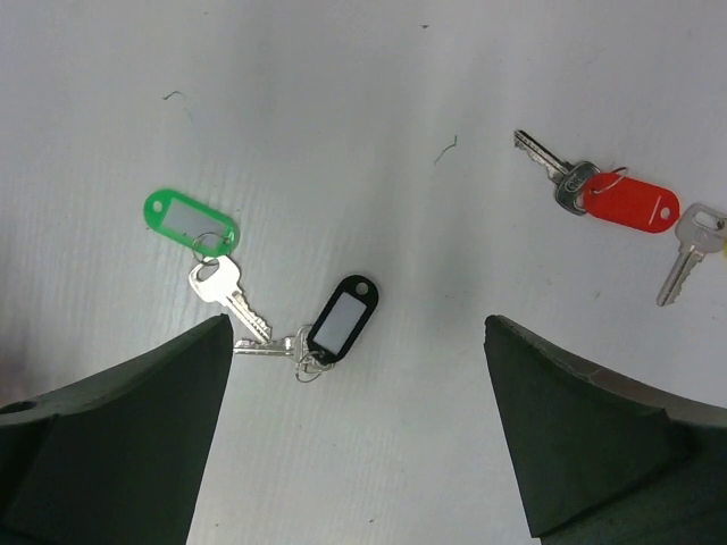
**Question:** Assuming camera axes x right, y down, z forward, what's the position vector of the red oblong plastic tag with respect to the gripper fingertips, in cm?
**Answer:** [13.2, -5.1, 6.4]

